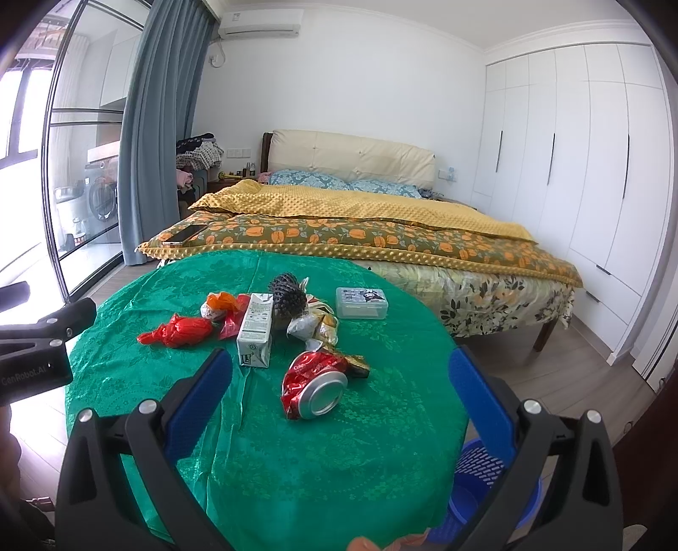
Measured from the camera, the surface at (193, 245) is 63 centimeters away.
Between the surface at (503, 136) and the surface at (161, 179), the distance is 314 centimeters.
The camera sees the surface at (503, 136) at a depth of 202 centimeters.
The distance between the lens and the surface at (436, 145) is 240 centimeters.
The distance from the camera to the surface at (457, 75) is 203 centimeters.
